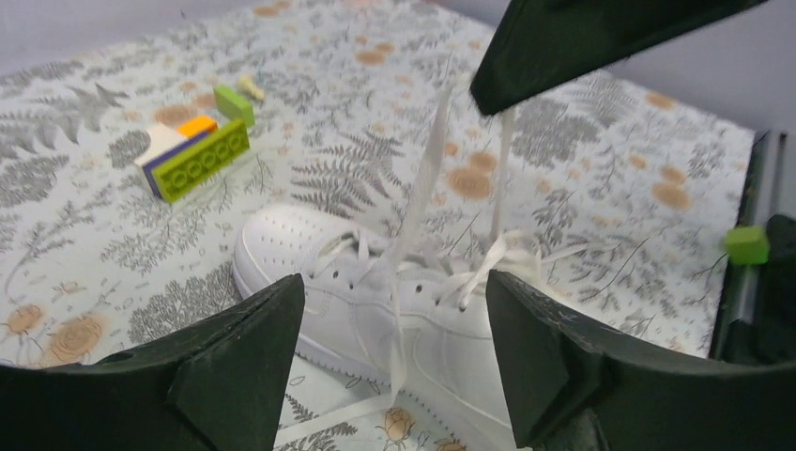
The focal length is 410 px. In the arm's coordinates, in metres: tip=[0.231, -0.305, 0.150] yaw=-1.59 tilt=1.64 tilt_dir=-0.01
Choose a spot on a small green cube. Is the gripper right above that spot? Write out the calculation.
Small green cube: pixel (747, 244)
Spot straight below the gripper: (371, 414)
Offset right in the image ≈ 0.332 m
Offset up in the image ≈ 0.151 m
Image right, in the arm's axes = (cos(yaw), sin(yaw)) = (cos(-1.59), sin(-1.59)) = (-0.019, -1.000)
Image up, in the arm's axes = (-sin(yaw), cos(yaw)) = (1.000, -0.019)
Move = offset right * image right + offset up * image up = 0.332 * (-0.019, -1.000) + 0.151 * (1.000, -0.019) = (0.145, -0.335) m
New position = tip + move = (0.231, -0.305) + (0.145, -0.335) = (0.376, -0.640) m
Distance to move = sqrt(0.145^2 + (-0.335)^2) = 0.365 m
Lined up (within 0.02 m)? 0.365 >= 0.02, so no
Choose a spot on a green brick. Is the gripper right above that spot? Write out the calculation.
Green brick: pixel (211, 154)
Spot straight below the gripper: (371, 414)
Offset right in the image ≈ -0.154 m
Offset up in the image ≈ 0.206 m
Image right, in the arm's axes = (cos(yaw), sin(yaw)) = (cos(-1.59), sin(-1.59)) = (-0.019, -1.000)
Image up, in the arm's axes = (-sin(yaw), cos(yaw)) = (1.000, -0.019)
Move = offset right * image right + offset up * image up = -0.154 * (-0.019, -1.000) + 0.206 * (1.000, -0.019) = (0.209, 0.150) m
New position = tip + move = (0.231, -0.305) + (0.209, 0.150) = (0.440, -0.155) m
Distance to move = sqrt(0.209^2 + 0.150^2) = 0.257 m
Lined up (within 0.02 m)? 0.257 >= 0.02, so no
